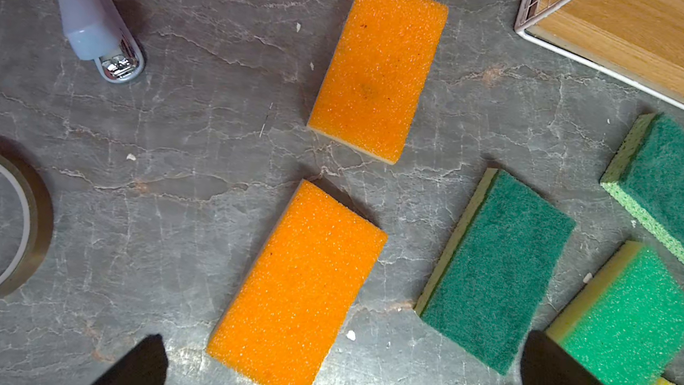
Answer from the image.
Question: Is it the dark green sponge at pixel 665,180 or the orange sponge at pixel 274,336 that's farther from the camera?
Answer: The dark green sponge.

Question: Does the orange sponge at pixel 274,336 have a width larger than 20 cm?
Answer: No.

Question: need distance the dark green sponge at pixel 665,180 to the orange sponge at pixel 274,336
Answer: 310 mm.

